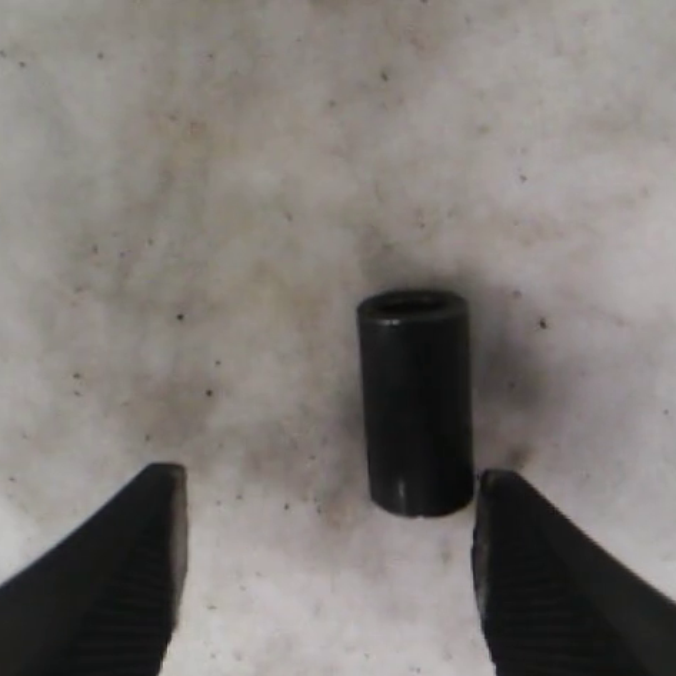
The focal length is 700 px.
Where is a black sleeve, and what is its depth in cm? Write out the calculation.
Pixel: (418, 402)
Endpoints: (412, 291), (419, 516)
Apparent span = √((419 − 412)² + (516 − 291)²) = 225 px
Physical span ≈ 3.7 cm
Distance = focal length × physical span ÷ apparent span = 700 × 3.7 ÷ 225 = 11.5 cm
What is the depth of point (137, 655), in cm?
8.6
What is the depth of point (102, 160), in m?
0.115
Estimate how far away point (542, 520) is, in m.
0.094
